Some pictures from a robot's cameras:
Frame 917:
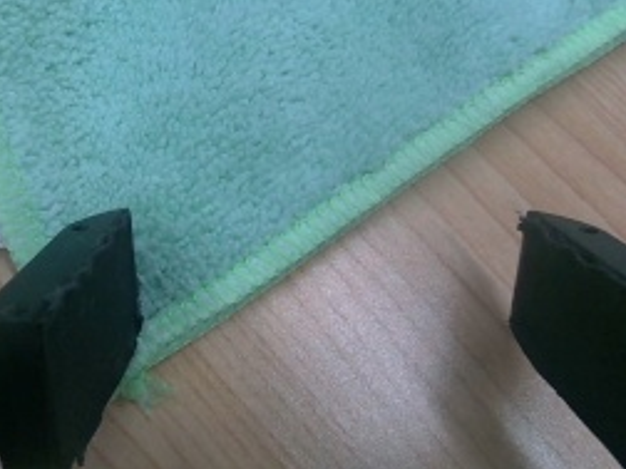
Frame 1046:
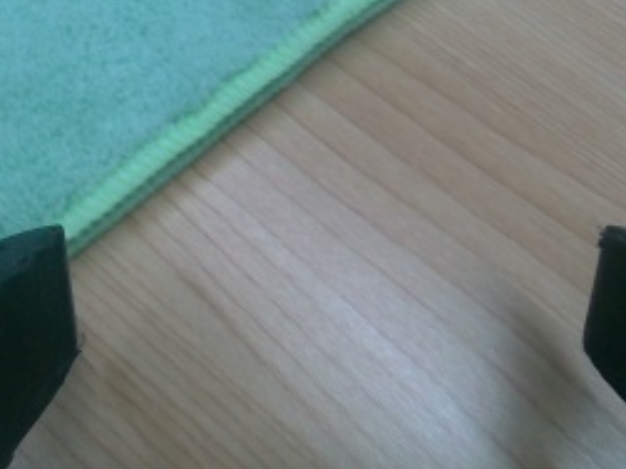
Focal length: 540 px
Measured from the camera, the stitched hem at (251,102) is 127mm away.
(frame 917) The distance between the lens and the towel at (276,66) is 119mm.
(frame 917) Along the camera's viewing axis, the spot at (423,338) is 108mm out.
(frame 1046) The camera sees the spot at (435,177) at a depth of 124mm.
